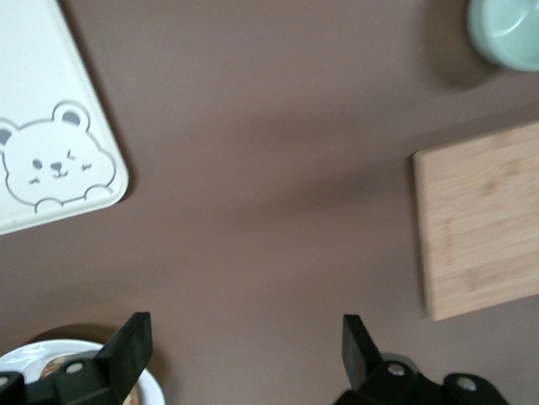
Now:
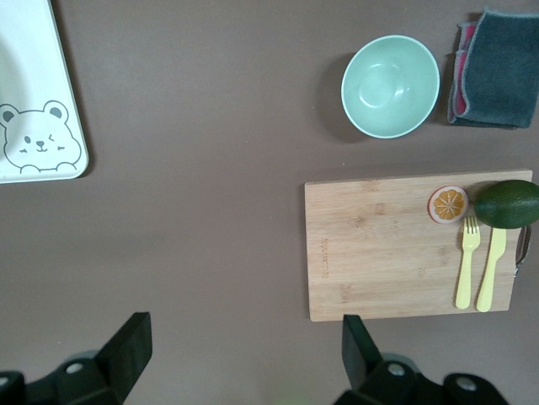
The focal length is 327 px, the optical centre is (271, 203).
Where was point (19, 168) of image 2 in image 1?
[33, 205]
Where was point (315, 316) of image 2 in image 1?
[439, 314]
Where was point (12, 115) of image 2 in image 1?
[8, 133]
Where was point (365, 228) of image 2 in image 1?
[495, 195]
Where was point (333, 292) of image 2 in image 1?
[459, 281]
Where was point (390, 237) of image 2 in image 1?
[525, 200]
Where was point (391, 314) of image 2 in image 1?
[527, 292]
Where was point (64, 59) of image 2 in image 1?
[71, 38]
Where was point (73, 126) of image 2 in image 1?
[99, 133]
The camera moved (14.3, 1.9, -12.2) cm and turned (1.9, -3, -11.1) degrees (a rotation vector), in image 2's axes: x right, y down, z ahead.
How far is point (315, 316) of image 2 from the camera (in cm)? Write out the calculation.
Match in image 1: (439, 314)
Lens distortion: small
With the camera's turn undone = (439, 314) rotated by (-1.9, 3, 11.1) degrees = (437, 363)
Shift in x = 437 - 315 = 122 px
Pixels from centre = 437 - 271 = 166 px
Depth = (focal length * move right - pixels from centre * move ahead) / shift = (327 * 14.3 - 166 * (-12.2)) / 122 = (4676.1 - (-2025.2)) / 122 = 6701.3 / 122 = 54.9 cm
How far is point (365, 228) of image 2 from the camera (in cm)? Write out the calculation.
Match in image 1: (495, 195)
Lens distortion: small
With the camera's turn undone = (495, 195) rotated by (-1.9, 3, 11.1) degrees = (518, 252)
Shift in x = 518 - 365 = 153 px
Pixels from centre = 518 - 271 = 247 px
Depth = (focal length * move right - pixels from centre * move ahead) / shift = (327 * 14.3 - 247 * (-12.2)) / 153 = (4676.1 - (-3013.4)) / 153 = 7689.5 / 153 = 50.3 cm
